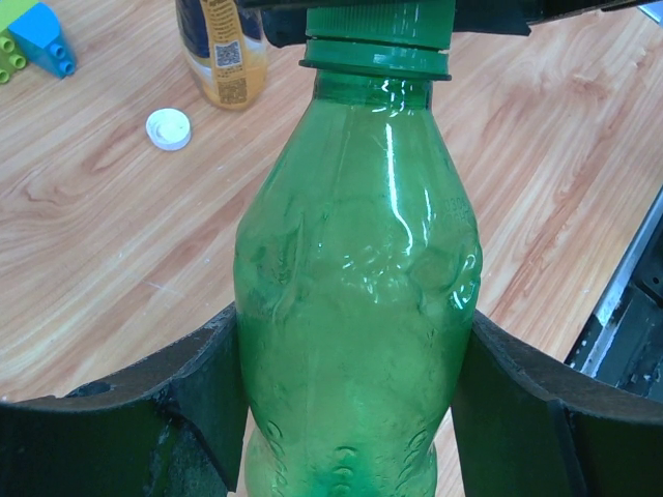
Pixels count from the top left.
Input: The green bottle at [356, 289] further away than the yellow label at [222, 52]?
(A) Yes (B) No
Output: (B) No
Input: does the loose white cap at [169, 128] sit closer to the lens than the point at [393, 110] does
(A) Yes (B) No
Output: (B) No
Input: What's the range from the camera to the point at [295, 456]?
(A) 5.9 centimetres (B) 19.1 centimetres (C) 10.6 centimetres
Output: (C) 10.6 centimetres
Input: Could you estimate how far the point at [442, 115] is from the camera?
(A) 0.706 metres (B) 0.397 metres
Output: (B) 0.397 metres
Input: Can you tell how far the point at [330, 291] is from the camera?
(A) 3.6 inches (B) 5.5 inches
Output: (A) 3.6 inches
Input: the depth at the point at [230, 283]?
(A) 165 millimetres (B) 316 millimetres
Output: (B) 316 millimetres
